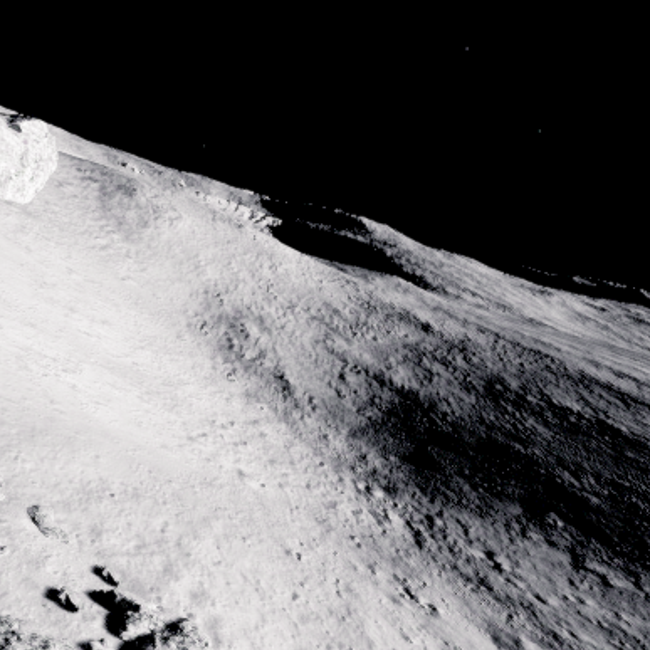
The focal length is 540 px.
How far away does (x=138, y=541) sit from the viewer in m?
15.6

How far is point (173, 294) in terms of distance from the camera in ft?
187

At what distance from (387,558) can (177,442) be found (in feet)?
38.4

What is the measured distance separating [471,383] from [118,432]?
51224 millimetres

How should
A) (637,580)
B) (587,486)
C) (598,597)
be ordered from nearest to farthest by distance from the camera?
(598,597)
(637,580)
(587,486)

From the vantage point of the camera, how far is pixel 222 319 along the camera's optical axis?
191 ft

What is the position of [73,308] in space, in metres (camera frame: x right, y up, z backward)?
(-16.53, 1.22, -35.73)

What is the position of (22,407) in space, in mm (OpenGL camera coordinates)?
(-10111, -2689, -18531)

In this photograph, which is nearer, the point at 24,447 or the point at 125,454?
the point at 24,447

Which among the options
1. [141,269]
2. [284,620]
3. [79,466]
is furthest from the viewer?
[141,269]

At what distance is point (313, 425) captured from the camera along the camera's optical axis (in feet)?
154

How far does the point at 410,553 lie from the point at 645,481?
100 ft

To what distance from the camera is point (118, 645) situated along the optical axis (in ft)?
35.4

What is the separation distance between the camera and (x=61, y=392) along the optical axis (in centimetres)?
2198

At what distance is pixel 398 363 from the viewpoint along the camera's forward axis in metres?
66.8

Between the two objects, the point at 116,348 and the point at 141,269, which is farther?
the point at 141,269

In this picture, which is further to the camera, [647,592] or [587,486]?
[587,486]

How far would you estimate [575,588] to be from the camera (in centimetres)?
2990

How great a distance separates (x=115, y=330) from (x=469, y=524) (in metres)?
27.7

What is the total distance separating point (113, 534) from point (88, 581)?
2.81 m

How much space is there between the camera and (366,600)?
2103cm

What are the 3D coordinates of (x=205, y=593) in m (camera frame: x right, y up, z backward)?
(-3.14, -7.05, -14.96)

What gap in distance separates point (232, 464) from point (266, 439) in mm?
8607
